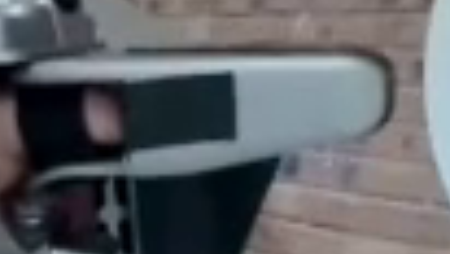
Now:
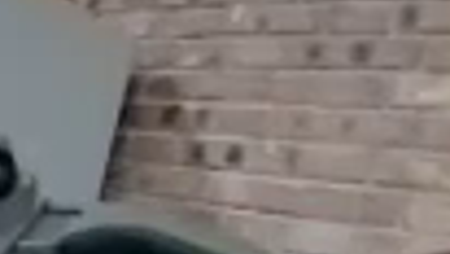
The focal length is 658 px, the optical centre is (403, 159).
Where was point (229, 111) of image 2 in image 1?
hidden
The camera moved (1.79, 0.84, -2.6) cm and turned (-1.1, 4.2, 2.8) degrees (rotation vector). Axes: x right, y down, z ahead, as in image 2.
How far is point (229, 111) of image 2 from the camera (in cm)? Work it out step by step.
In image 1: hidden, so can't triangulate
Depth ≈ 107.5 cm
